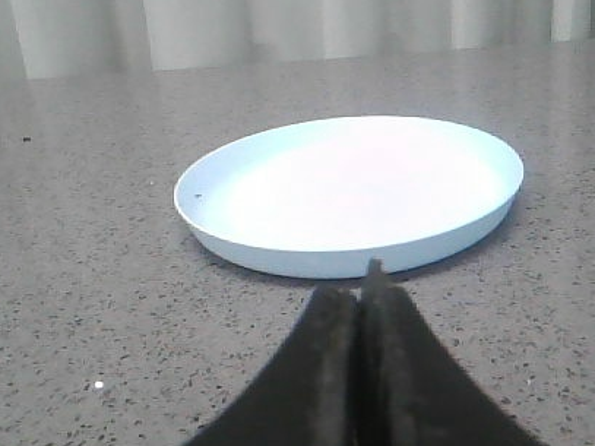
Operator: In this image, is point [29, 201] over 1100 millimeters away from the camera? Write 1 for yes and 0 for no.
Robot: 0
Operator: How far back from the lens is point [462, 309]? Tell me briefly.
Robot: From the lens, point [462, 309] is about 288 millimeters away.
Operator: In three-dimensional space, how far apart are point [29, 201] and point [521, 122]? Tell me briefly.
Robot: Between point [29, 201] and point [521, 122], the distance is 325 millimeters.
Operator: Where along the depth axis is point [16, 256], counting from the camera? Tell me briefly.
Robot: The camera is separated from point [16, 256] by 378 millimeters.
